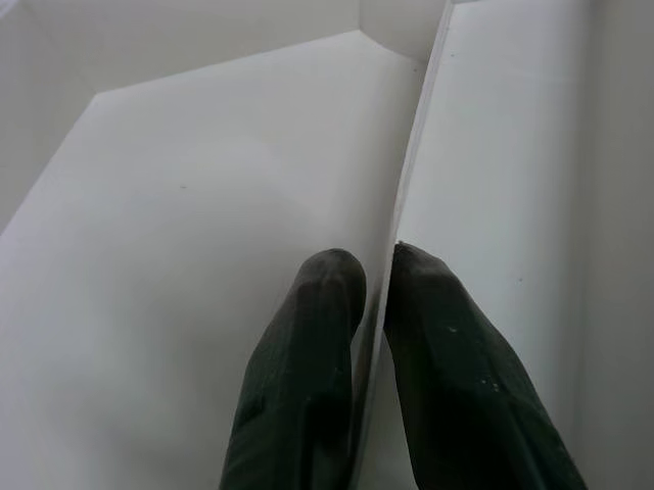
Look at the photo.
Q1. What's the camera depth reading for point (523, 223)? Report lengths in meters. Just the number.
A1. 0.129

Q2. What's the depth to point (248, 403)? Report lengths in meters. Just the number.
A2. 0.062

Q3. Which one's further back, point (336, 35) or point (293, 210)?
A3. point (336, 35)

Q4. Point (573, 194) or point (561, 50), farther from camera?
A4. point (561, 50)

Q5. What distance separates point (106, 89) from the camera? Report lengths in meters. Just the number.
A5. 0.253

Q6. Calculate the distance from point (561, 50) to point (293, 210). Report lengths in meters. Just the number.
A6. 0.131

